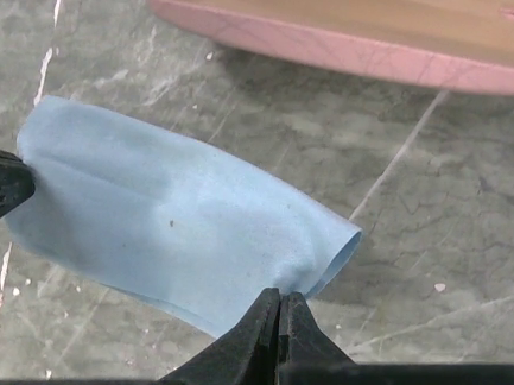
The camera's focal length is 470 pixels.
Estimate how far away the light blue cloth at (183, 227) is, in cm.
17.2
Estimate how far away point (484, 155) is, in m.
0.198
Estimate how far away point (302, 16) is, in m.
0.202
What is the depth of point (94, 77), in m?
0.228
